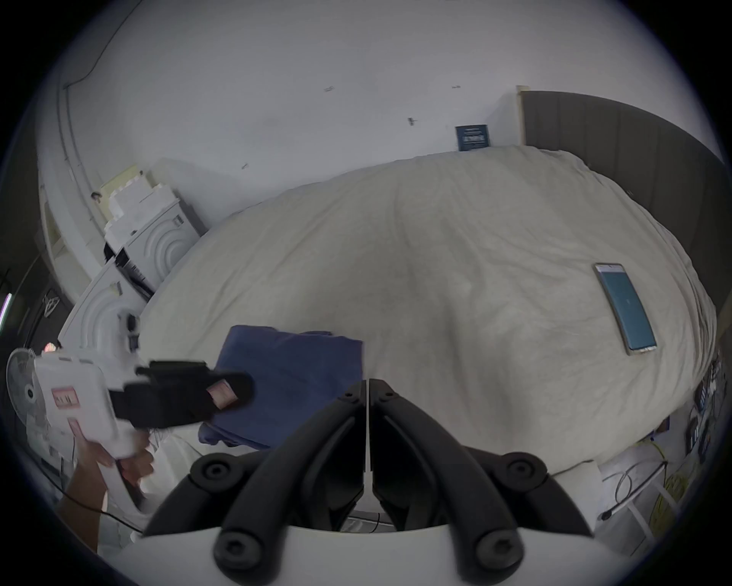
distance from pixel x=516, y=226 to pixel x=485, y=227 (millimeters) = 64
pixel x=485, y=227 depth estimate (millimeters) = 359
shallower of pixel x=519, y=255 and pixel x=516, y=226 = pixel x=519, y=255
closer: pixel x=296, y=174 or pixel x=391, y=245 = pixel x=391, y=245
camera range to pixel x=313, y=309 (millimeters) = 344
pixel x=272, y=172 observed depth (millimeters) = 1074
